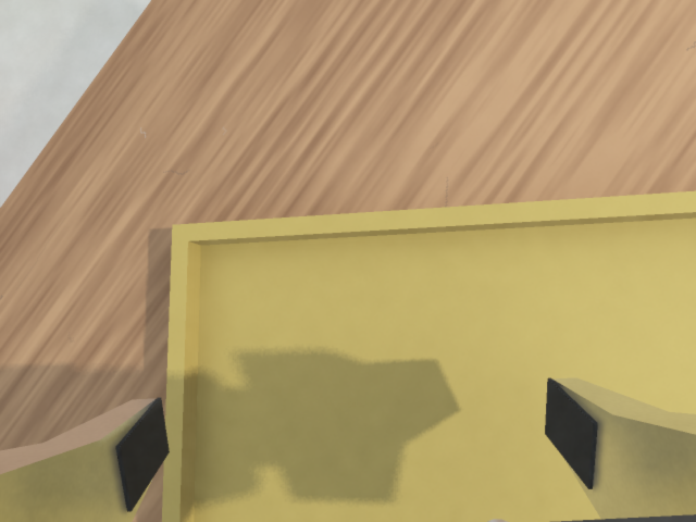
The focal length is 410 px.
[request] I want to know the distance between the gripper fingertips and point (693, 161).
[a] 0.075 m [b] 0.132 m
[reply] b
[request] To aim straight at point (472, 88), how far up or down in the end effector's frame should the gripper travel?
[a] 0.091 m up [b] 0.091 m down
[reply] a
[request] From the tips of the fingers, how far forward along the approach axis is point (472, 88)?
[a] 0.042 m [b] 0.059 m [c] 0.083 m
[reply] b
[request] wrist camera vertical offset from the gripper axis to point (202, 214)
[a] 0.046 m up [b] 0.046 m down
[reply] a
[request] Should the jaws be shifted right to match up with point (202, 214)?
[a] No [b] Yes
[reply] a
[request] How far does point (472, 88) sit to either side of the jaws?
[a] 0.043 m to the left [b] 0.043 m to the right
[reply] b
[request] Give the along-axis distance from the fingertip plane to point (202, 214).
[a] 0.251 m [b] 0.503 m [c] 0.125 m [d] 0.062 m
[reply] d
